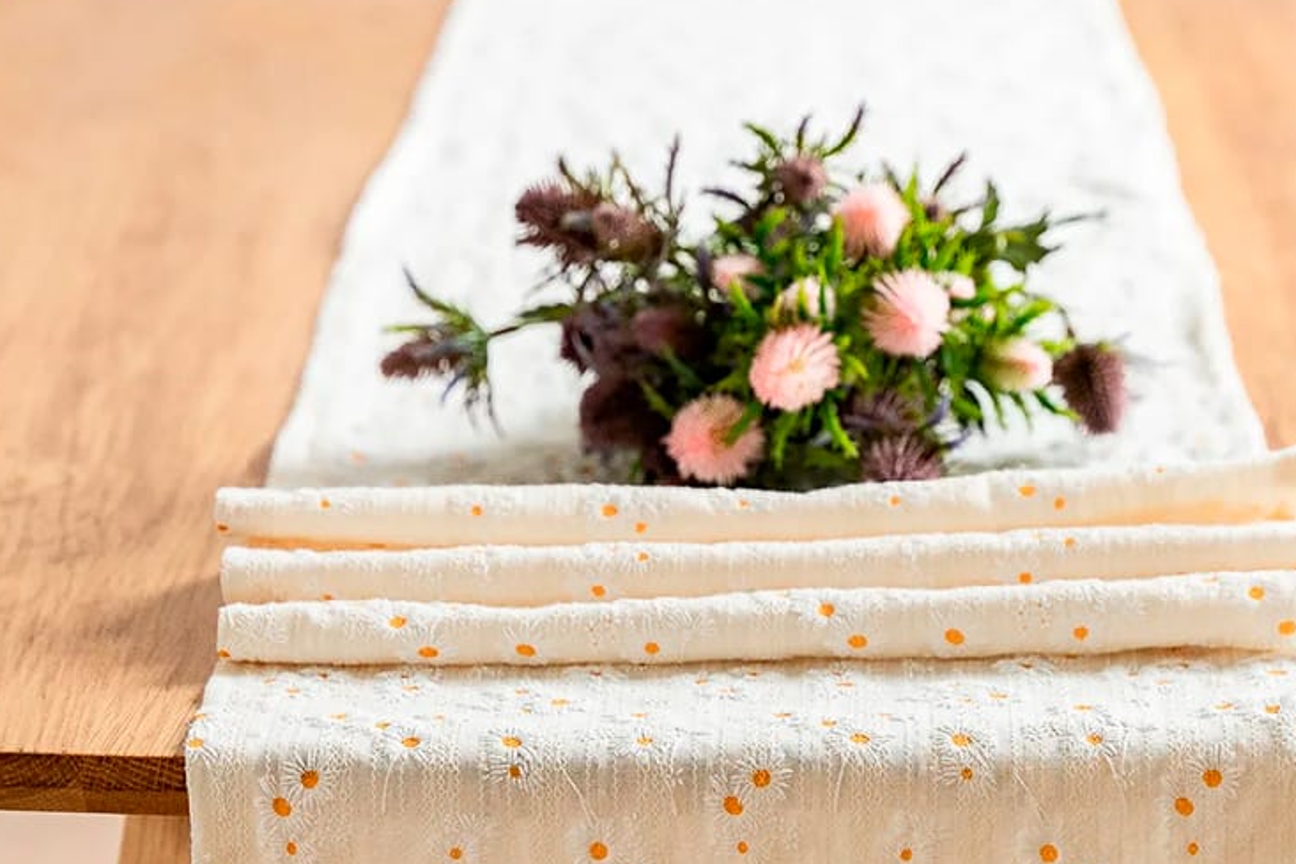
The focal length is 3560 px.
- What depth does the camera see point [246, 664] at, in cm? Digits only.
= 101.0
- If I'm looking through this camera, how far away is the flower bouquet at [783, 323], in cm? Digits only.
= 107.6
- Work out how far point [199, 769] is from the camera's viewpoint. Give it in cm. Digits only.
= 96.7
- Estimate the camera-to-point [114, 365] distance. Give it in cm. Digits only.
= 123.0
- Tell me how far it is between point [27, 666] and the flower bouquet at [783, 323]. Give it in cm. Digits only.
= 24.8
